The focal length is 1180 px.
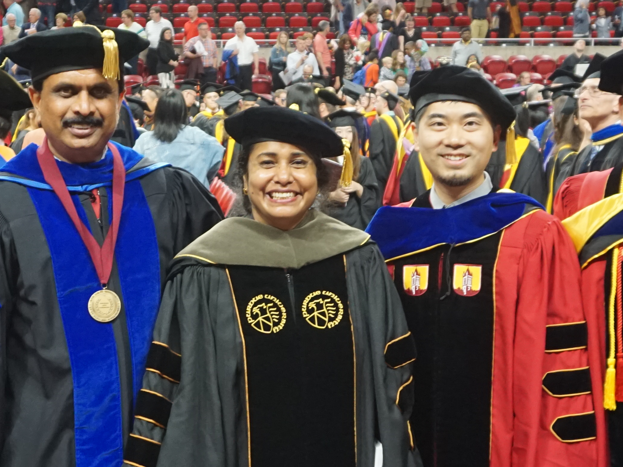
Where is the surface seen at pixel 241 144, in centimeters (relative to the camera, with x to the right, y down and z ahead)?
(-18, -22, 294)

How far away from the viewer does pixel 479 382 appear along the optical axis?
3164mm

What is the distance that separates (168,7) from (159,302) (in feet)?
56.5

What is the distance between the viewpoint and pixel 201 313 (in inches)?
112

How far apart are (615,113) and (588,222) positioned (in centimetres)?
251

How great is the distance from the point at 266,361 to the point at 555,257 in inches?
32.7

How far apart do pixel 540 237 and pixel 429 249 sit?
285 millimetres

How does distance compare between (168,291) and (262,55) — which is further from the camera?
(262,55)

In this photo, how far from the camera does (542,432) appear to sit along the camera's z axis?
3080 mm

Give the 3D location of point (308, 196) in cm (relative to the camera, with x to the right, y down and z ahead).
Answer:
(-1, -9, 291)

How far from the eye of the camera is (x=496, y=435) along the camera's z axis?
3.16 meters

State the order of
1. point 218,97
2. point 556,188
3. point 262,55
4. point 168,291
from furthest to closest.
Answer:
point 262,55, point 218,97, point 556,188, point 168,291

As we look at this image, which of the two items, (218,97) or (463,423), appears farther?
(218,97)

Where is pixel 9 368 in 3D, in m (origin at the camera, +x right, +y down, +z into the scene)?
(-0.76, 0.34, 2.92)

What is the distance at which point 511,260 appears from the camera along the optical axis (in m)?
3.14

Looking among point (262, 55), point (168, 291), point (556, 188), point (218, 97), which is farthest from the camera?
point (262, 55)

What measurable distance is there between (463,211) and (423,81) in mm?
383

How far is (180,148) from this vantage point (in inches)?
274

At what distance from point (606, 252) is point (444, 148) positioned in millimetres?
533

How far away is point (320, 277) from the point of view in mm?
2922

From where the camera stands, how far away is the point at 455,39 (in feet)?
63.4

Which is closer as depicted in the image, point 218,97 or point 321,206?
point 321,206

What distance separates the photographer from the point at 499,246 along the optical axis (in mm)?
3147
